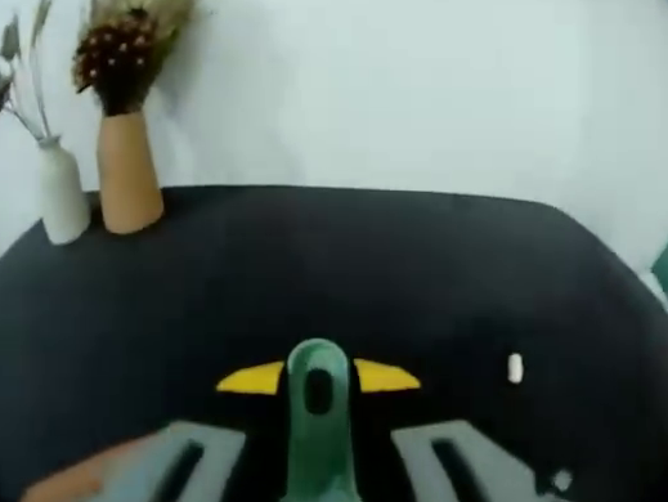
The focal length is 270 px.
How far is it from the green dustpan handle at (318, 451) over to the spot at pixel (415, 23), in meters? Just about 0.498 meters.
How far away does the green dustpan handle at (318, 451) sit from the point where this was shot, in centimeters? Around 8.9 centimeters.
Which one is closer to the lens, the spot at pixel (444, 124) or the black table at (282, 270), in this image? Should be the black table at (282, 270).
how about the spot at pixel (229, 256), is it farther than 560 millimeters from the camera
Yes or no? no
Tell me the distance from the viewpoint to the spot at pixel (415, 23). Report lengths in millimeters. I'd estimate 295 millimeters.
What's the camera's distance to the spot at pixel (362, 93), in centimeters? 35.8 centimeters.
